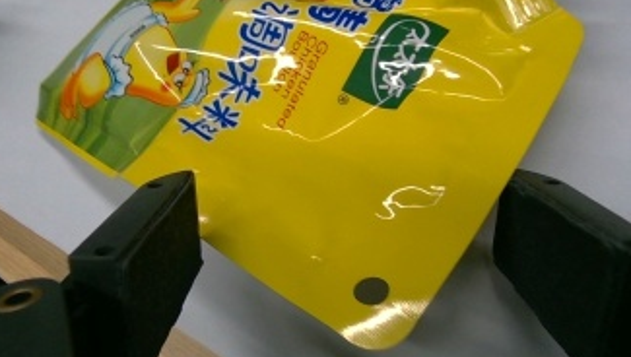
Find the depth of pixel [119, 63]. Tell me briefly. Estimated at 16.5 cm.
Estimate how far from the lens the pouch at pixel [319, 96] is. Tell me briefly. 12.9 cm from the camera.
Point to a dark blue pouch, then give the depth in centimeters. This photo doesn't show any dark blue pouch.
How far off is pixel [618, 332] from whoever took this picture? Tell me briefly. About 6.7 cm from the camera.
